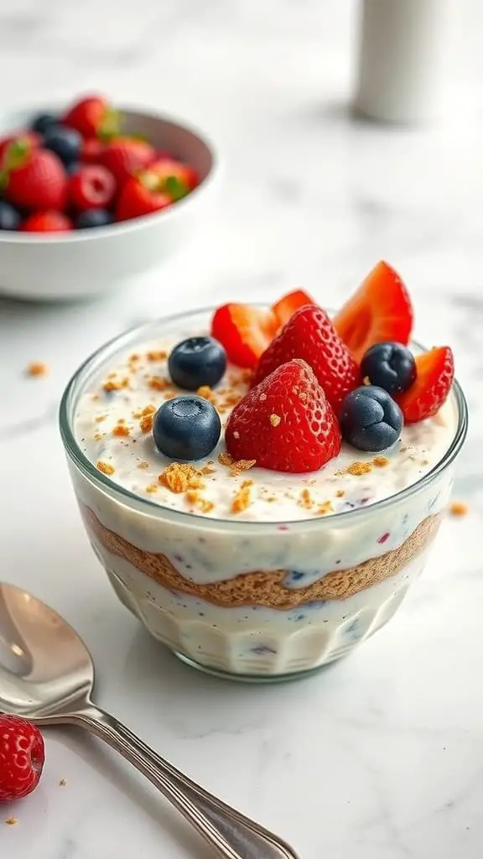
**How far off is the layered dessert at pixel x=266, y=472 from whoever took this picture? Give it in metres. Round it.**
around 0.42 metres

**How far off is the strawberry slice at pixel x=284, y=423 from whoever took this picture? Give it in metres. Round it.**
around 0.41 metres

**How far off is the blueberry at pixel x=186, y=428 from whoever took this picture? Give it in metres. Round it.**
around 0.41 metres

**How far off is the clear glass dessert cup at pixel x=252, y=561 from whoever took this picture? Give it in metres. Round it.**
around 0.40 metres

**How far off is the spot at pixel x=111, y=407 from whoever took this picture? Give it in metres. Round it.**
around 0.45 metres

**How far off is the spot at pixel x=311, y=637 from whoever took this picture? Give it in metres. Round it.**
around 0.42 metres

